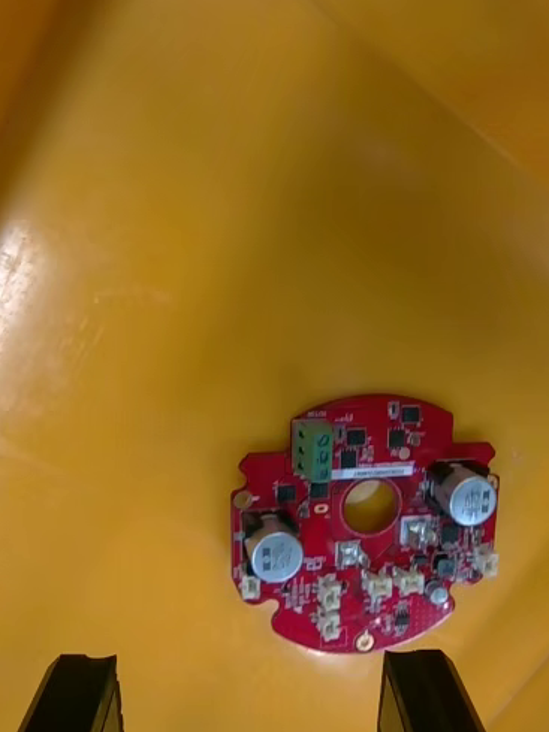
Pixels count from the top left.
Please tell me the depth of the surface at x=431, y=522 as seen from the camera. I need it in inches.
roughly 7.7 in
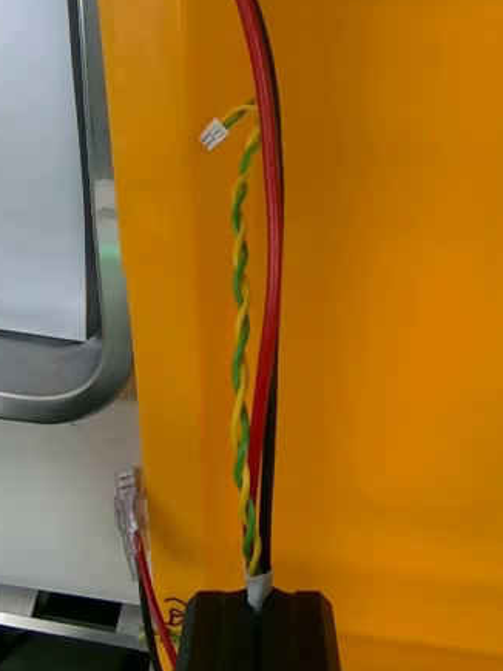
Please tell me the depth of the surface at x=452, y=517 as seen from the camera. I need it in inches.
roughly 9.1 in
